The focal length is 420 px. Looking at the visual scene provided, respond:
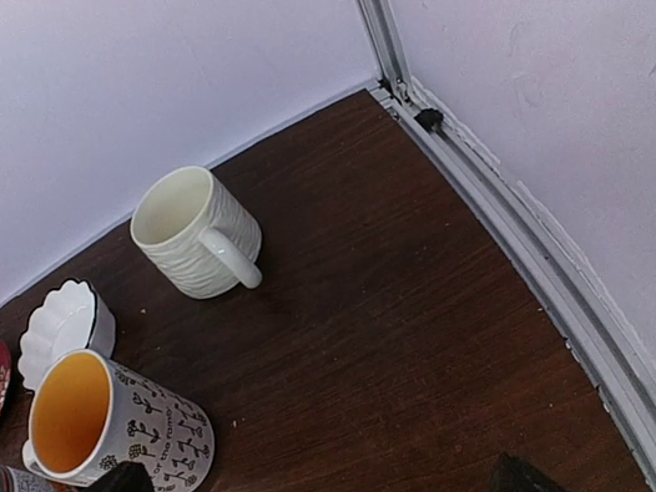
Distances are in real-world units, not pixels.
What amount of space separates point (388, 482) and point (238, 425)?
12.6 cm

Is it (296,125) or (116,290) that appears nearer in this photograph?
(116,290)

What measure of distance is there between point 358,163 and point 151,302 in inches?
10.21

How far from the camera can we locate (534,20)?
0.726ft

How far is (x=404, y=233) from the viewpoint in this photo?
0.360 m

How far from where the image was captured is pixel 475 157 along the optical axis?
1.339 ft

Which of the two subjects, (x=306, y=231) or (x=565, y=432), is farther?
(x=306, y=231)

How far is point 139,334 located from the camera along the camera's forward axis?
396mm

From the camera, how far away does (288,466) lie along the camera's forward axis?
276 millimetres

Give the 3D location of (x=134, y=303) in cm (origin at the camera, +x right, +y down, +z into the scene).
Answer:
(-21.0, 6.1, 42.3)

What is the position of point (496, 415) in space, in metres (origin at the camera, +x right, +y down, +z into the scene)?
(0.113, 0.112, 0.251)

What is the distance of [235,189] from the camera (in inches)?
18.54

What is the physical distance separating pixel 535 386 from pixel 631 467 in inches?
3.56

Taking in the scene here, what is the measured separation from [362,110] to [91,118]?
12.78 inches

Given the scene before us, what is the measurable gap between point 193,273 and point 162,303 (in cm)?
8.2

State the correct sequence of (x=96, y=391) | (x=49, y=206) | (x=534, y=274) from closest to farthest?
(x=96, y=391) < (x=534, y=274) < (x=49, y=206)

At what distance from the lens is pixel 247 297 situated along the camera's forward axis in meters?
0.377

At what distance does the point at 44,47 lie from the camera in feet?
1.172

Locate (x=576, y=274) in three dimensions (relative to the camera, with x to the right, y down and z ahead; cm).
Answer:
(20.2, 2.1, 30.3)

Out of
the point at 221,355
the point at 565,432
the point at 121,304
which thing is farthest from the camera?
the point at 121,304

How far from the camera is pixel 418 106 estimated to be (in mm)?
487

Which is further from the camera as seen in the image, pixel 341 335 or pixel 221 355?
pixel 221 355

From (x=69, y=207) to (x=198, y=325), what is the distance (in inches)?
11.60
